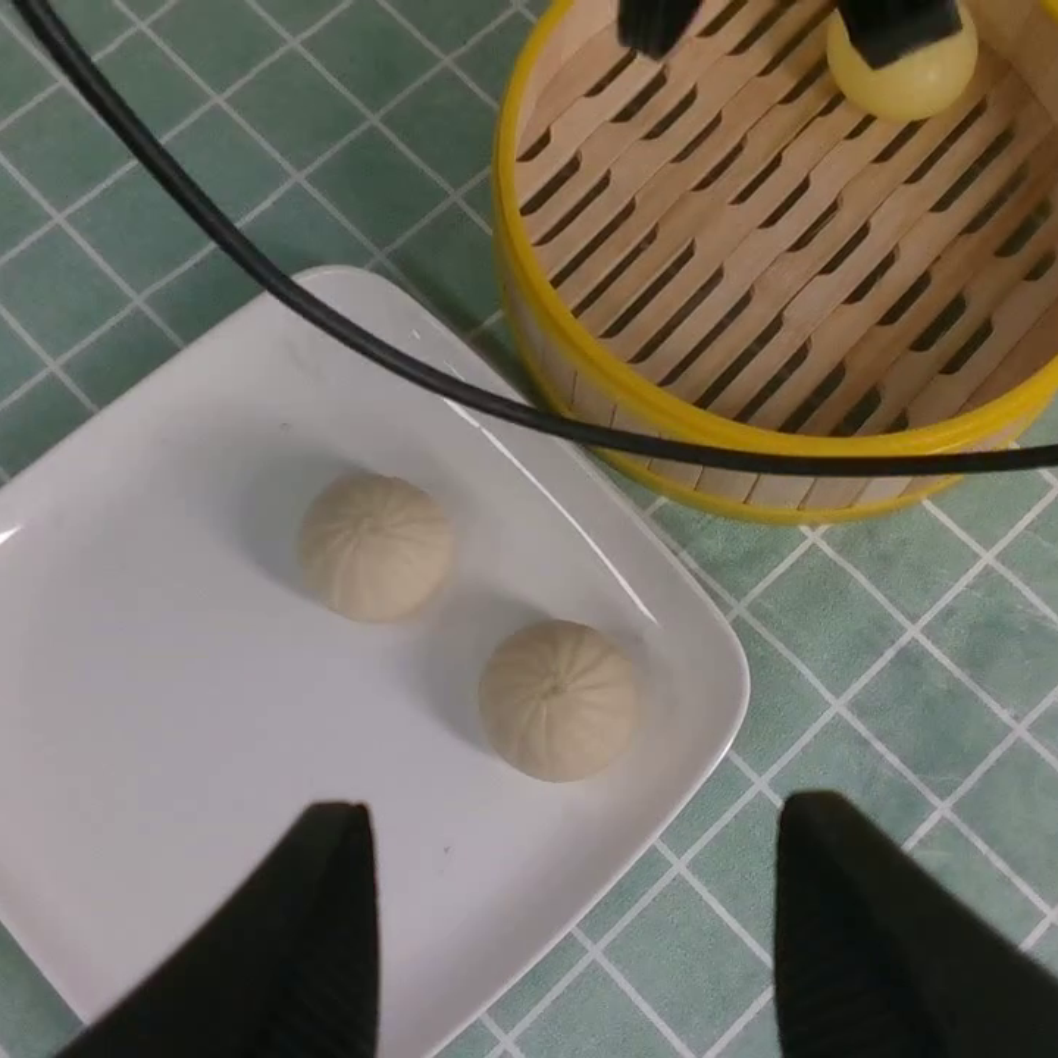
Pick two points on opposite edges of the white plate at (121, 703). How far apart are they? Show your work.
Physical size ~ 24.7 cm
Edge pixels: (14, 936), (589, 465)
Size in pixels = sqrt((589 - 14)**2 + (936 - 465)**2) = 743 px
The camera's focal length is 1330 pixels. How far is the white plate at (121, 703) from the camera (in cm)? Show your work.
Depth = focal length * physical size / size in pixels = 1330 * 24.7 / 743 = 44.2 cm
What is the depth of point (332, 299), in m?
0.49
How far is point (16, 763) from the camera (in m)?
0.46
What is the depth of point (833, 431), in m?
0.48
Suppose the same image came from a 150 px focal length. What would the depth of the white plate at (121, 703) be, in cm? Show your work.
Depth = focal length * physical size / size in pixels = 150 * 24.7 / 743 = 5.0 cm
